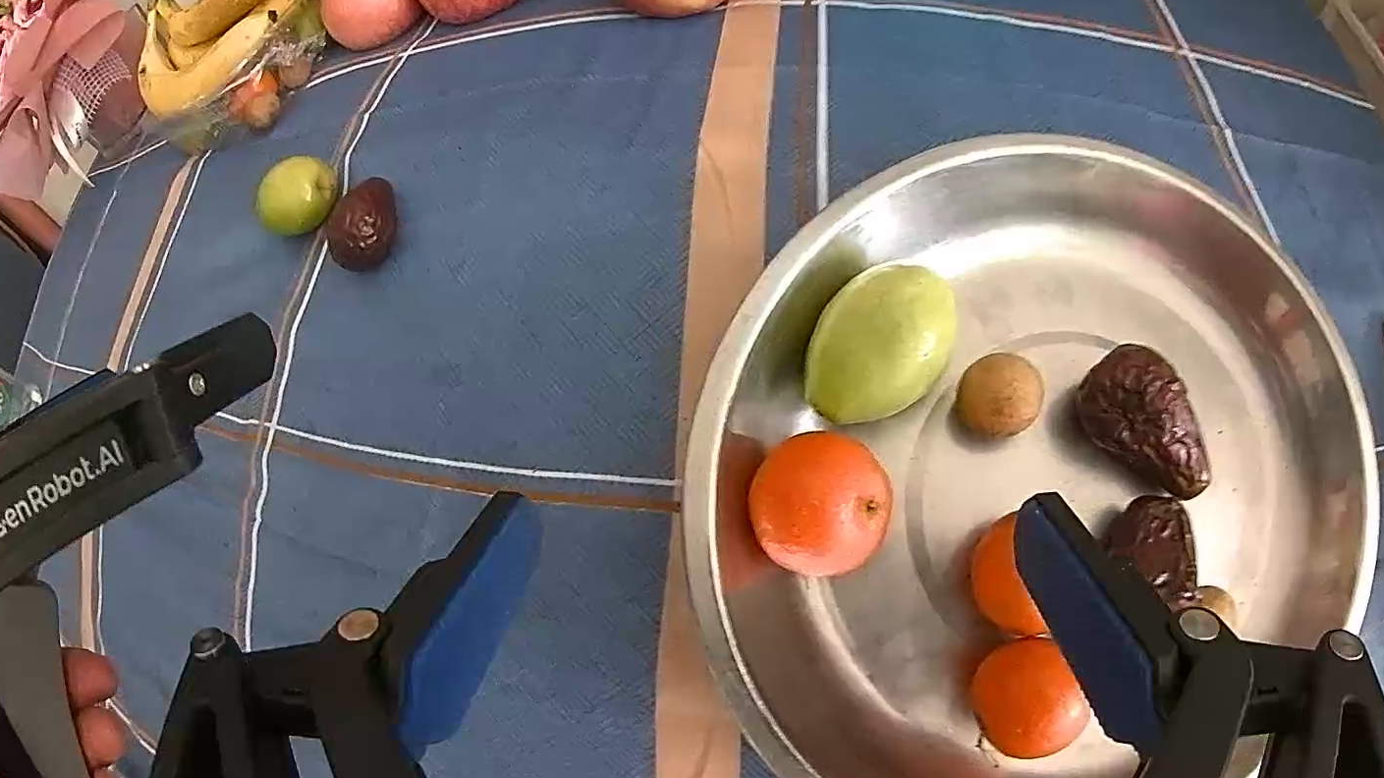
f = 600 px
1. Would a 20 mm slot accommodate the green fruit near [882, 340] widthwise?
no
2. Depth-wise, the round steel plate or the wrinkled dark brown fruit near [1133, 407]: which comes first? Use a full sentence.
Out of the round steel plate and the wrinkled dark brown fruit near [1133, 407], closest to the camera is the wrinkled dark brown fruit.
